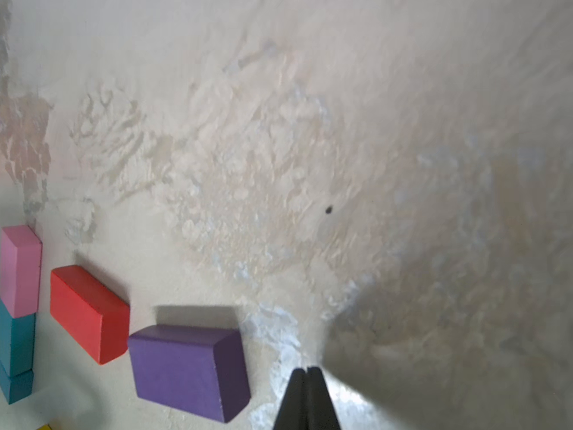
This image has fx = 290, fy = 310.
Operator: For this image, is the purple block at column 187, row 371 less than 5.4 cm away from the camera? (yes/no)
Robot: No
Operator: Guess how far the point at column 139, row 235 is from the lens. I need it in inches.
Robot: 6.3 in
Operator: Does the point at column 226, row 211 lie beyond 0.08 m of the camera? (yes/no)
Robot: Yes
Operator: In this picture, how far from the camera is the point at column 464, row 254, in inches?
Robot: 2.9 in
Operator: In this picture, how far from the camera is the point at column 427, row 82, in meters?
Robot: 0.076 m
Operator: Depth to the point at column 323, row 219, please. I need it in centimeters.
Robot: 9.7 cm
